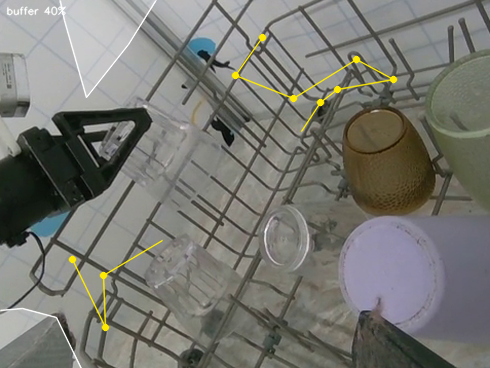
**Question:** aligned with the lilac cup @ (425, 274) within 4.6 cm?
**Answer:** no

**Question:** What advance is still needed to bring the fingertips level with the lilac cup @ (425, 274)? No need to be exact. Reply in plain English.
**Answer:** About 8 cm.

